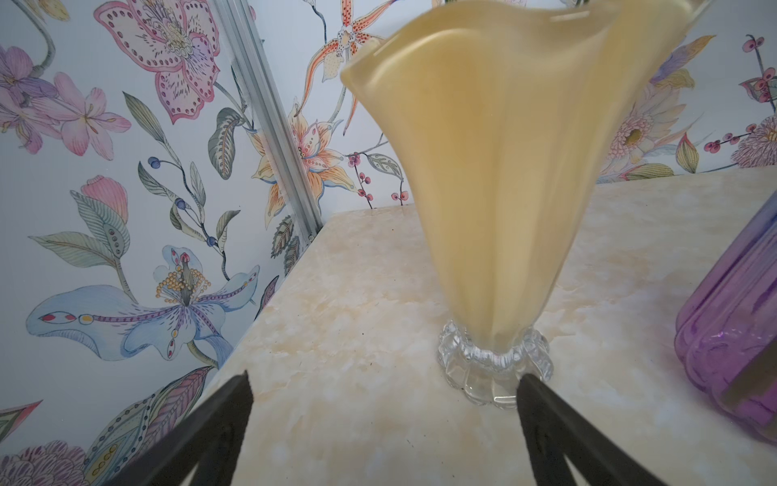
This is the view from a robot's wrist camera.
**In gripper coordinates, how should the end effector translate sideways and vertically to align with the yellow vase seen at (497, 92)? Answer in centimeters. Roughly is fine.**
4 centimeters to the right, 9 centimeters up

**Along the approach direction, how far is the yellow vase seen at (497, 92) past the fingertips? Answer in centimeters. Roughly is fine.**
4 centimeters

